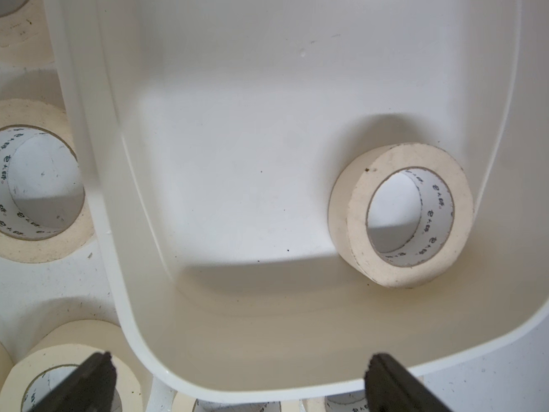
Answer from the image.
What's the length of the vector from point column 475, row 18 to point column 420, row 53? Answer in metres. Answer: Around 0.056 metres
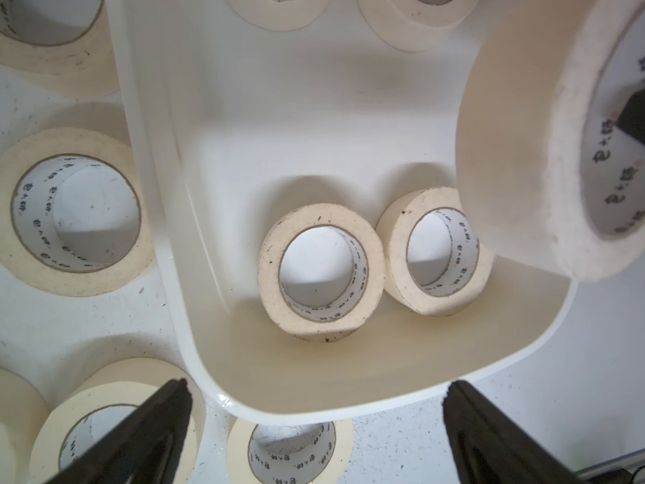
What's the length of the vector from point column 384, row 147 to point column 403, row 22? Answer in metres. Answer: Around 0.097 metres
